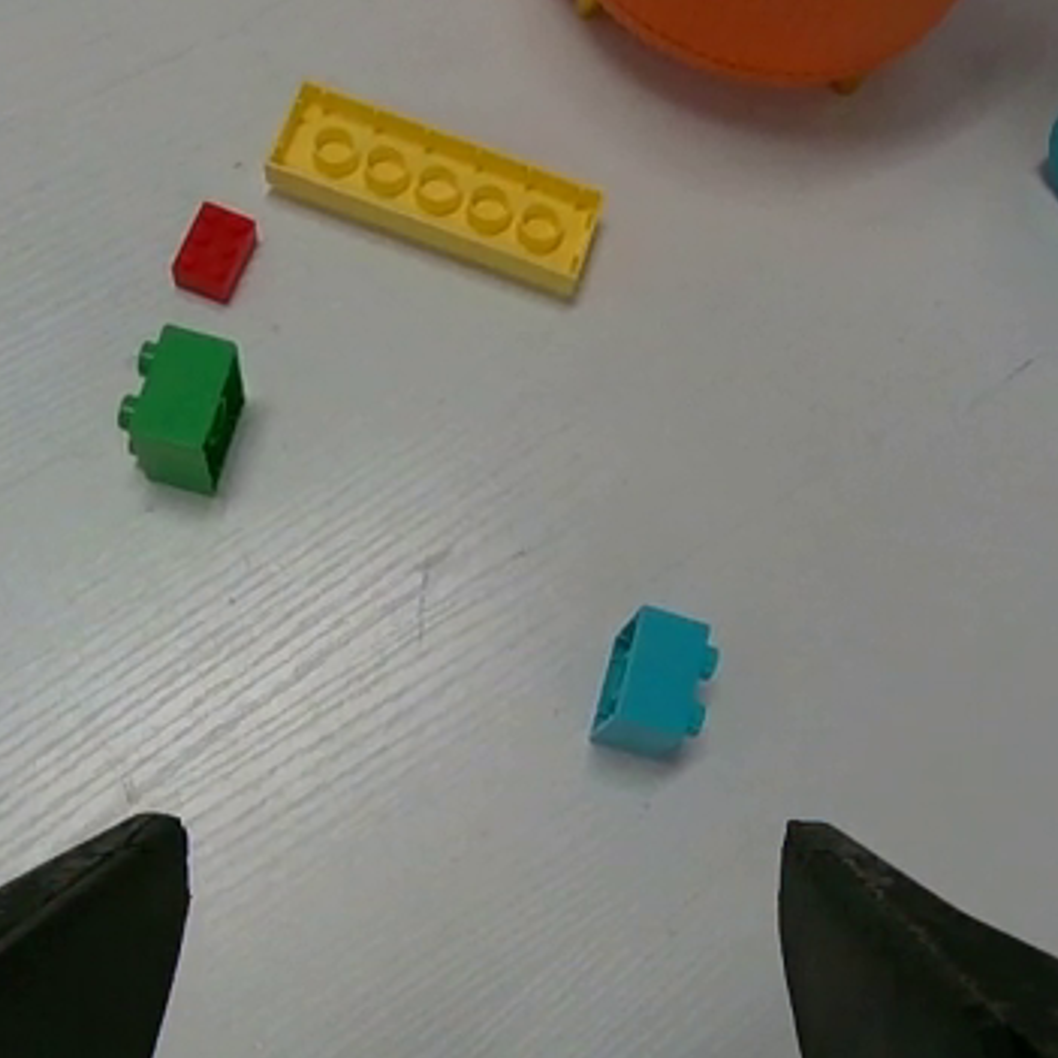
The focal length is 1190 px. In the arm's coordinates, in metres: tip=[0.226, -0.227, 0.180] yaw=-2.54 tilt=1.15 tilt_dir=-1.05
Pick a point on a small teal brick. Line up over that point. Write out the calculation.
Small teal brick: at (658, 658)
Spot straight below the gripper: (391, 933)
Offset right in the image ~ 0.064 m
Offset up in the image ~ 0.067 m
Image right, in the arm's axes = (cos(yaw), sin(yaw)) = (cos(-2.54), sin(-2.54)) = (-0.824, -0.566)
Image up, in the arm's axes = (-sin(yaw), cos(yaw)) = (0.566, -0.824)
Move = offset right * image right + offset up * image up = 0.064 * (-0.824, -0.566) + 0.067 * (0.566, -0.824) = (-0.015, -0.091) m
New position = tip + move = (0.226, -0.227) + (-0.015, -0.091) = (0.211, -0.318) m
Length of the move = sqrt((-0.015)**2 + (-0.091)**2) = 0.092 m
Lined up already (within 0.02 m)? 0.092 >= 0.02, so no
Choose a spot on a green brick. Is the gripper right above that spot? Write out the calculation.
Green brick: at (185, 417)
Spot straight below the gripper: (391, 933)
Offset right in the image ~ -0.058 m
Offset up in the image ~ 0.124 m
Image right, in the arm's axes = (cos(yaw), sin(yaw)) = (cos(-2.54), sin(-2.54)) = (-0.824, -0.566)
Image up, in the arm's axes = (-sin(yaw), cos(yaw)) = (0.566, -0.824)
Move = offset right * image right + offset up * image up = -0.058 * (-0.824, -0.566) + 0.124 * (0.566, -0.824) = (0.118, -0.069) m
New position = tip + move = (0.226, -0.227) + (0.118, -0.069) = (0.344, -0.296) m
Length of the move = sqrt(0.118**2 + (-0.069)**2) = 0.137 m
Lined up (within 0.02 m)? 0.137 >= 0.02, so no
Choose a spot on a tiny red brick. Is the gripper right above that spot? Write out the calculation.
Tiny red brick: at (212, 260)
Spot straight below the gripper: (391, 933)
Offset right in the image ~ -0.057 m
Offset up in the image ~ 0.185 m
Image right, in the arm's axes = (cos(yaw), sin(yaw)) = (cos(-2.54), sin(-2.54)) = (-0.824, -0.566)
Image up, in the arm's axes = (-sin(yaw), cos(yaw)) = (0.566, -0.824)
Move = offset right * image right + offset up * image up = -0.057 * (-0.824, -0.566) + 0.185 * (0.566, -0.824) = (0.152, -0.120) m
New position = tip + move = (0.226, -0.227) + (0.152, -0.120) = (0.378, -0.347) m
Length of the move = sqrt(0.152**2 + (-0.120)**2) = 0.194 m
Lined up (within 0.02 m)? 0.194 >= 0.02, so no
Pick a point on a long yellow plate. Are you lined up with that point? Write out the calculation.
Long yellow plate: at (357, 161)
Spot straight below the gripper: (391, 933)
Offset right in the image ~ -0.018 m
Offset up in the image ~ 0.222 m
Image right, in the arm's axes = (cos(yaw), sin(yaw)) = (cos(-2.54), sin(-2.54)) = (-0.824, -0.566)
Image up, in the arm's axes = (-sin(yaw), cos(yaw)) = (0.566, -0.824)
Move = offset right * image right + offset up * image up = -0.018 * (-0.824, -0.566) + 0.222 * (0.566, -0.824) = (0.140, -0.173) m
New position = tip + move = (0.226, -0.227) + (0.140, -0.173) = (0.366, -0.400) m
Length of the move = sqrt(0.140**2 + (-0.173)**2) = 0.223 m
Lined up (within 0.02 m)? 0.223 >= 0.02, so no
